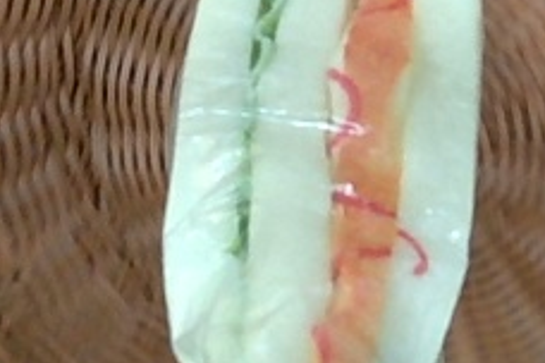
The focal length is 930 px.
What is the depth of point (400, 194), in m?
0.14
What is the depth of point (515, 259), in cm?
30.3
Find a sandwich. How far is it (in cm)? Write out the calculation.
Pixel: (326, 206)
Edges: (162, 238), (468, 260)
Apparent size = √((468 - 162)² + (260 - 238)²) = 307 px
Actual size ≈ 4.5 cm
Depth = focal length × actual size / apparent size = 930 × 4.5 / 307 = 13.6 cm
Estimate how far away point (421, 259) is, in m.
0.13
